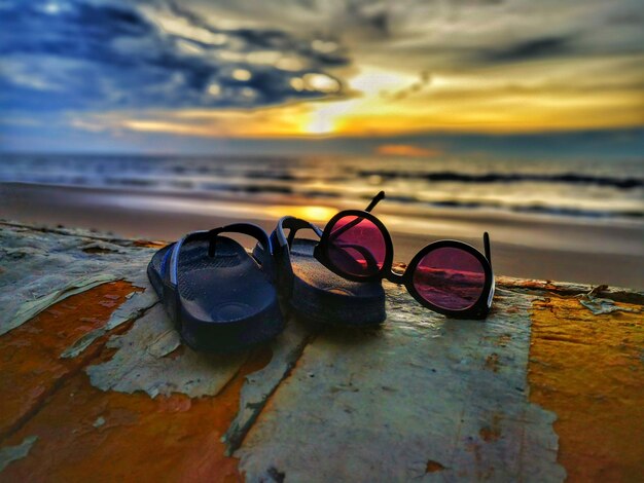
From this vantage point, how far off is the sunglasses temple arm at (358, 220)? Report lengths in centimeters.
~44.8 centimetres
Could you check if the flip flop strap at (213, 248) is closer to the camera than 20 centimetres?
no
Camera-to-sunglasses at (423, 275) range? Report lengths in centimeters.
~43.4 centimetres
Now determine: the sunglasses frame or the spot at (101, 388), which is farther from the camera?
the sunglasses frame
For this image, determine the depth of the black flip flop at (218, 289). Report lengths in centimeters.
~40.7 centimetres
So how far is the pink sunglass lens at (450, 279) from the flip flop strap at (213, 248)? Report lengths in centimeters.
~19.1 centimetres
